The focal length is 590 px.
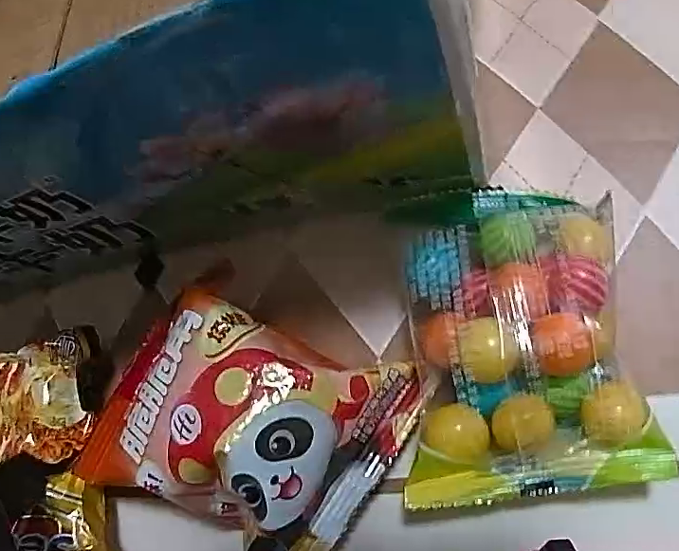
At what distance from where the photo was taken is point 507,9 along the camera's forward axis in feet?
0.685

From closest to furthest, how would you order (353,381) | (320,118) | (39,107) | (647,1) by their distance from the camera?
(39,107) → (320,118) → (353,381) → (647,1)

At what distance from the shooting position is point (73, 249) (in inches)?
7.92

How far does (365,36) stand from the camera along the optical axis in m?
0.105

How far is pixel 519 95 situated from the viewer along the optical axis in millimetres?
197

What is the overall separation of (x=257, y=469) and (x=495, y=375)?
6.9 centimetres

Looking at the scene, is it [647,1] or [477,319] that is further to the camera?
[647,1]

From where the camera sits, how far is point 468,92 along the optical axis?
129 mm

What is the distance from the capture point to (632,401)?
0.470 ft

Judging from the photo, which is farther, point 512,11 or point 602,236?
point 512,11

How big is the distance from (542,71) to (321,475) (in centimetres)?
15.8

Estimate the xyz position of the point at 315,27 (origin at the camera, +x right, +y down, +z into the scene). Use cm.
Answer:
(-0.5, -4.6, 10.2)

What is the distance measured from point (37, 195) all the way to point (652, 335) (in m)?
0.188

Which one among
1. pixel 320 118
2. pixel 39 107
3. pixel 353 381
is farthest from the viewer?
pixel 353 381

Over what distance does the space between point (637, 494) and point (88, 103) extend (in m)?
0.179

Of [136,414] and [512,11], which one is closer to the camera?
[136,414]

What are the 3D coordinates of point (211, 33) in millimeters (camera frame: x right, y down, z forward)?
(-24, -46, 101)

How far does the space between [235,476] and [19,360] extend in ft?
0.362

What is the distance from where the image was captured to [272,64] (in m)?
0.113

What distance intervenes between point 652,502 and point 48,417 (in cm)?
20.4

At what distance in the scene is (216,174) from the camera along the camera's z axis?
0.523 feet

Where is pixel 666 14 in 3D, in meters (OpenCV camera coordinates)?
(0.121, -0.110, 0.189)

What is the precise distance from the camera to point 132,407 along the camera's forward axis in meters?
0.167
